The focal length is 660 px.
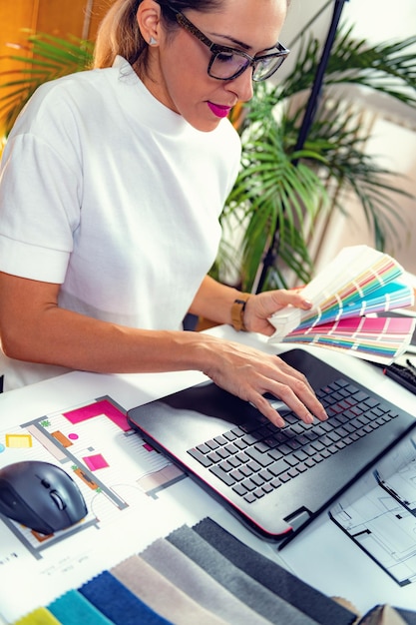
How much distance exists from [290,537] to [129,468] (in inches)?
8.0

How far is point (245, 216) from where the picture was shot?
6.10ft

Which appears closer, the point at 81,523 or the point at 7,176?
the point at 81,523

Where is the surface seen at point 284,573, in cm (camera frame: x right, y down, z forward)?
(8, 26, 66)

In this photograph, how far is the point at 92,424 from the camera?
0.84 metres

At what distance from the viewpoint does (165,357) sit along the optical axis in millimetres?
965

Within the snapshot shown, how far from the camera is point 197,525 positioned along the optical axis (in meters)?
0.71

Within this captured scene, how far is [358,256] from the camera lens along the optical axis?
120 centimetres

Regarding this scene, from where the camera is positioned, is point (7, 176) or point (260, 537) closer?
point (260, 537)

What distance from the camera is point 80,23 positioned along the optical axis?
102 inches

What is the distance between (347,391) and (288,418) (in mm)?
159

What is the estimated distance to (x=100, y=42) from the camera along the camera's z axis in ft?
3.78

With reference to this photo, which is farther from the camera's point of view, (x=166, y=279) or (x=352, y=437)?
(x=166, y=279)

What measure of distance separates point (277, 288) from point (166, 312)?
88 cm

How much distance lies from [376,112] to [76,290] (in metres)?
1.70

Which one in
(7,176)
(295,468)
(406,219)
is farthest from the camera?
(406,219)

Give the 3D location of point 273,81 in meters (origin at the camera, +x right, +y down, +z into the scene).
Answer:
(0.21, -0.74, 2.09)

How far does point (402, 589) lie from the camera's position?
71 centimetres

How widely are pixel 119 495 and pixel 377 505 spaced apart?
0.33m

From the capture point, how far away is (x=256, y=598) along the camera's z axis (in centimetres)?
61

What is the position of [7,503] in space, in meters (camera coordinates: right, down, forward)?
(-0.20, 0.19, 0.65)

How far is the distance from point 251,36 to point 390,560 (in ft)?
2.36

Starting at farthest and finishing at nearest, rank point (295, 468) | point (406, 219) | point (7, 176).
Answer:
point (406, 219)
point (7, 176)
point (295, 468)
